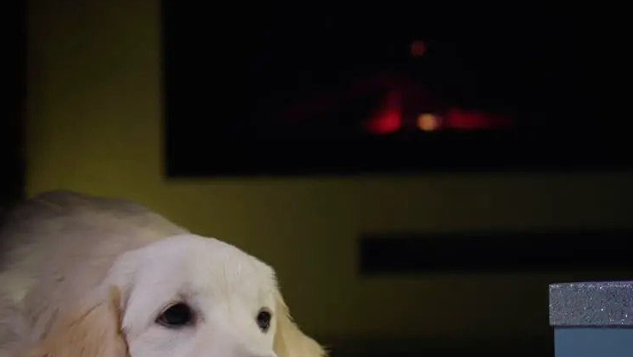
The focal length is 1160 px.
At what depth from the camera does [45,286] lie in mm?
2524

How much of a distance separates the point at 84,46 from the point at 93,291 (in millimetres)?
4076

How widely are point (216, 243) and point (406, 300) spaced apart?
3.66m

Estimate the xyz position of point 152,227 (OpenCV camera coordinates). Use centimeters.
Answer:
(-41, 12, 291)

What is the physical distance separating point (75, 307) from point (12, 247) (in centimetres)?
56

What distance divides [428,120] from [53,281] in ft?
13.3

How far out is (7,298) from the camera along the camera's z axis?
2.53 m

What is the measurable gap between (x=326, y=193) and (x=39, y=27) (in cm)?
177

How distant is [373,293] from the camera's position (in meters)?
5.99

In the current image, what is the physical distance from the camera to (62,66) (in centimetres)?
622

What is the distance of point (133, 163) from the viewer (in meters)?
6.13

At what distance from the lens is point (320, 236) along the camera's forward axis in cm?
600

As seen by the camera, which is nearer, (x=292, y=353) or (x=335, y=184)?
(x=292, y=353)

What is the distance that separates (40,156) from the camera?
6205 millimetres

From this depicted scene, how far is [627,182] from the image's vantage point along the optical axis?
584 centimetres

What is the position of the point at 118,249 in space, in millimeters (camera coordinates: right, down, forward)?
(-431, 153, 2528)

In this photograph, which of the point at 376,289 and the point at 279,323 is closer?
the point at 279,323

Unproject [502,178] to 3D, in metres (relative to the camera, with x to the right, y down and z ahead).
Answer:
(0.94, 0.00, 5.90)

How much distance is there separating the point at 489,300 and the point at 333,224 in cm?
90

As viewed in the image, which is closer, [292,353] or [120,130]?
[292,353]

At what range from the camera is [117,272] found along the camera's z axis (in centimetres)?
234
